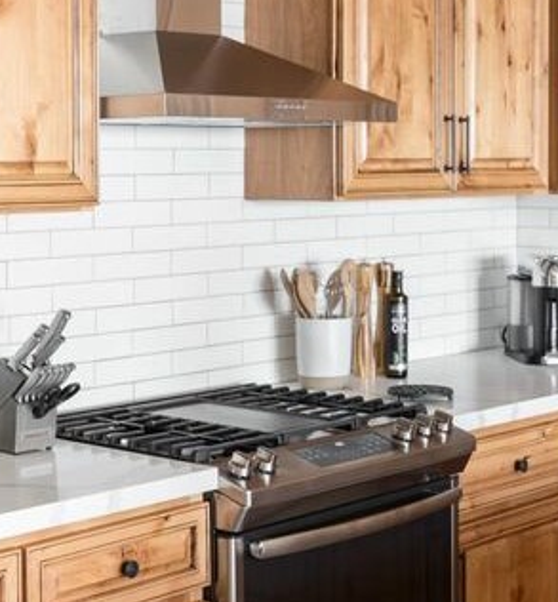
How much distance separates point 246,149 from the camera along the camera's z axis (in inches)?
169

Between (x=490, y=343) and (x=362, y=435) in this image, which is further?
(x=490, y=343)

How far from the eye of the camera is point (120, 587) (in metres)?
3.11

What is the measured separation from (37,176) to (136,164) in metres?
0.69

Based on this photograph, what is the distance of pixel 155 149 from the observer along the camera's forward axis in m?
4.05

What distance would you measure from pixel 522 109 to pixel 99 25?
1431 mm

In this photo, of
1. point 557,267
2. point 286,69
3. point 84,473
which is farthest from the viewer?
point 557,267

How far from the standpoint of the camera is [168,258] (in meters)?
4.12

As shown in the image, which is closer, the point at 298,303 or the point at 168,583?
the point at 168,583

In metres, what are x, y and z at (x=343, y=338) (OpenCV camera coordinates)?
(0.17, 0.10, 4.39)

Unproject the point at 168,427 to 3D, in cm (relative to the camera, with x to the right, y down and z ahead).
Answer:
(-24, 28, 364)

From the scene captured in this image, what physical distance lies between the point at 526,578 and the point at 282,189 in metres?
1.19

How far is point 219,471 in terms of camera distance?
3255 millimetres

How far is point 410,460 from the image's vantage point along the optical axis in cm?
359

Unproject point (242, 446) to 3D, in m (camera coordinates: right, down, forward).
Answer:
(-0.08, 0.30, 3.43)

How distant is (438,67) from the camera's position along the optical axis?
437 cm

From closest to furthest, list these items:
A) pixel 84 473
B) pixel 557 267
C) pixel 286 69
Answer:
pixel 84 473
pixel 286 69
pixel 557 267

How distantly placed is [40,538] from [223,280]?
144 cm

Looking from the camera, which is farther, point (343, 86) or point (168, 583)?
point (343, 86)

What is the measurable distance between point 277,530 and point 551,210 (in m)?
2.16

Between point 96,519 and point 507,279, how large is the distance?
229 centimetres

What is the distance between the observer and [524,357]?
4.80m

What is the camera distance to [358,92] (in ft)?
12.7
